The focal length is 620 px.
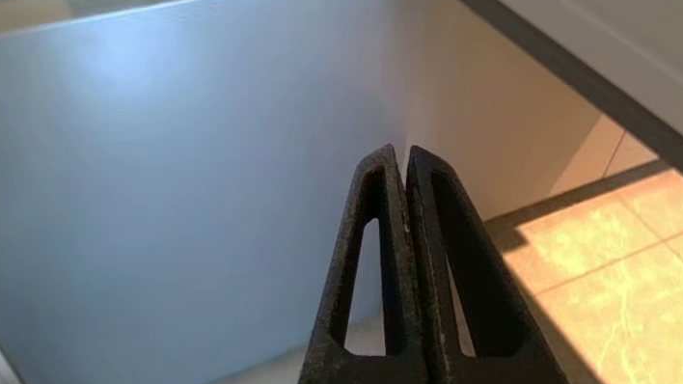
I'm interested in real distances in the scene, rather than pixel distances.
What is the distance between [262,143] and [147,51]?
0.682 feet

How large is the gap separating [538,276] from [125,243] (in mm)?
935

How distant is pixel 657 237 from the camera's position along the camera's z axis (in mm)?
1490

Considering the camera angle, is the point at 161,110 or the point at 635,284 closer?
the point at 161,110

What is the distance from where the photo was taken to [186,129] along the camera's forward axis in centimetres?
74.5

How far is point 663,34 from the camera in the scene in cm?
43.9

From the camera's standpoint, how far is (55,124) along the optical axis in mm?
665

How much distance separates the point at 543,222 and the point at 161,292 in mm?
955

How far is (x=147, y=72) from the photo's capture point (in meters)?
0.67

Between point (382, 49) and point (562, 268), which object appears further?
point (562, 268)

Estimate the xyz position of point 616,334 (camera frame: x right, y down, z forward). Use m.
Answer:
(0.582, 0.300, 1.311)

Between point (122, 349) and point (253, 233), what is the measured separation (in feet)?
0.95

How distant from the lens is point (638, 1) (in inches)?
17.59

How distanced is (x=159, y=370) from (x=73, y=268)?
1.075ft

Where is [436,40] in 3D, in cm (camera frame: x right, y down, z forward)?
(12.7, -20.4, 83.5)

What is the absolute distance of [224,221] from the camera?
2.892 feet

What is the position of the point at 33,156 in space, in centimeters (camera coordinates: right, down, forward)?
(-33.3, -3.9, 67.9)

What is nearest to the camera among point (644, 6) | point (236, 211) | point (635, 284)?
point (644, 6)

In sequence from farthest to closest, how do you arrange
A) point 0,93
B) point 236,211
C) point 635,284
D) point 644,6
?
point 635,284 > point 236,211 > point 0,93 > point 644,6

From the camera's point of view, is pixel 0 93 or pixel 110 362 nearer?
pixel 0 93

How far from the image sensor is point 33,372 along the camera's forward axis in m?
0.93

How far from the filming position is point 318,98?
2.633 ft

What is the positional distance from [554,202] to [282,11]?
1.07m
